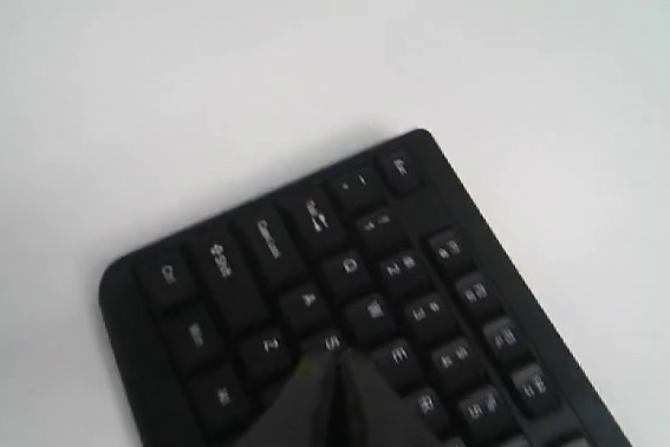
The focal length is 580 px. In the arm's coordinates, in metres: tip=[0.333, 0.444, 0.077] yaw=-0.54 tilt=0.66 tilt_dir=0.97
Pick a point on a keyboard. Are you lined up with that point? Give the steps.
Keyboard: pixel (372, 254)
Spot straight below the gripper: (315, 432)
Offset right in the image ≈ 0.019 m
Offset up in the image ≈ 0.062 m
Image right, in the arm's axes = (cos(yaw), sin(yaw)) = (cos(-0.54), sin(-0.54)) = (0.858, -0.514)
Image up, in the arm's axes = (-sin(yaw), cos(yaw)) = (0.514, 0.858)
Move = offset right * image right + offset up * image up = 0.019 * (0.858, -0.514) + 0.062 * (0.514, 0.858) = (0.048, 0.043) m
New position = tip + move = (0.333, 0.444) + (0.048, 0.043) = (0.381, 0.487) m
Distance to move = sqrt(0.048^2 + 0.043^2) = 0.064 m
Lined up (within 0.02 m)? 0.064 >= 0.02, so no
